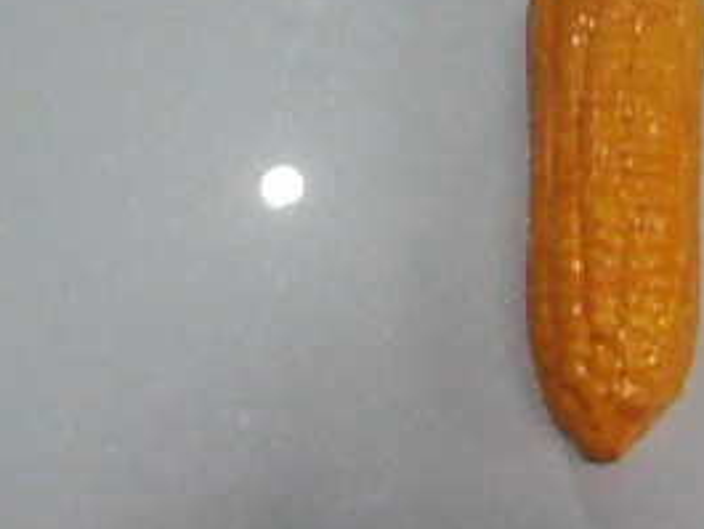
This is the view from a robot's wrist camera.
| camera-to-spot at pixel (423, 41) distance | 36.5 centimetres |
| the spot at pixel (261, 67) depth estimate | 37.0 centimetres |
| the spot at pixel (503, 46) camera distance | 36.1 centimetres |
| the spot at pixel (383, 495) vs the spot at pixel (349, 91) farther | The spot at pixel (349, 91) |
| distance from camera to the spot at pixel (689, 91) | 30.0 centimetres |
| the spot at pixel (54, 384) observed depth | 33.4 centimetres |
